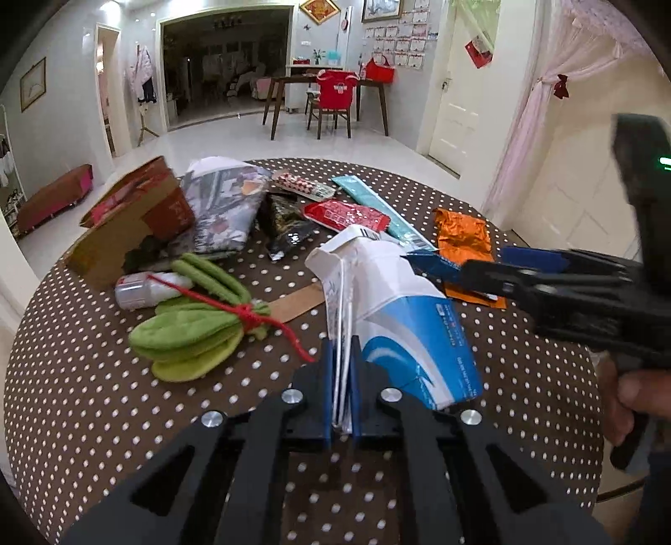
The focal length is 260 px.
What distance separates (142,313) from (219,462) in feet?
0.483

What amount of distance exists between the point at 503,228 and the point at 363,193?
1845mm

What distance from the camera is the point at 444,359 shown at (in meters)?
0.111

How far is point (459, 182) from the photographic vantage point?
67.51 inches

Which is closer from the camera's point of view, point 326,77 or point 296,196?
point 296,196

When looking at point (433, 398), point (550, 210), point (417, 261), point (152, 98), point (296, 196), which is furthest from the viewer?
point (152, 98)

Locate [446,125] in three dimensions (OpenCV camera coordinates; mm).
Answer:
(1130, -1617, 2170)

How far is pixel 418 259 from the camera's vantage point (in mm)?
170

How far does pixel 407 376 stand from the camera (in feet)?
0.358

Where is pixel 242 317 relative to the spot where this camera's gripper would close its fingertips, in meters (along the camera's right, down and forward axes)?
(-0.053, -0.014, 0.007)

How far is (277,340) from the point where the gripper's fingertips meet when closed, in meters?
0.040

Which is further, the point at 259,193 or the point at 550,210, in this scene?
the point at 550,210

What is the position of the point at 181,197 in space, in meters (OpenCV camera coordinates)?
(-0.107, -0.057, 0.148)

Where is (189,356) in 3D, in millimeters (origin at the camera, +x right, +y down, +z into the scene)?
(-79, 41, 117)

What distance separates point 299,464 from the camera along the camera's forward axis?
10.1 cm

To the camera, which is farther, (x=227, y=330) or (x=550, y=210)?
(x=550, y=210)

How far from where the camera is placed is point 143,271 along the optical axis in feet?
0.507

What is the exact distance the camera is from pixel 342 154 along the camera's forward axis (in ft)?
7.461

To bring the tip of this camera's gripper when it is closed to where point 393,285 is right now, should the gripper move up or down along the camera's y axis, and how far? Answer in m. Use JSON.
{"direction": "up", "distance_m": 0.032}

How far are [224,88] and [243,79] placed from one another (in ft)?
1.395

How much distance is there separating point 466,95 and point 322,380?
276.5 cm

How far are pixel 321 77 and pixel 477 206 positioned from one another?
1.973m

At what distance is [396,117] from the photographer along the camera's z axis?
2.686m

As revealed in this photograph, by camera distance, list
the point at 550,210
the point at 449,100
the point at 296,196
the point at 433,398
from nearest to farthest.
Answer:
the point at 433,398 < the point at 296,196 < the point at 550,210 < the point at 449,100

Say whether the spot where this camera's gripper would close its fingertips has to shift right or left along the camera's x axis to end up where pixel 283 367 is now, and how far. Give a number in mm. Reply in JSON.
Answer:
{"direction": "left", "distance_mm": 30}

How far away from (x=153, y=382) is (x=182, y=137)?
3.983 m

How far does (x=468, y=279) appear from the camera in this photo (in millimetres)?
131
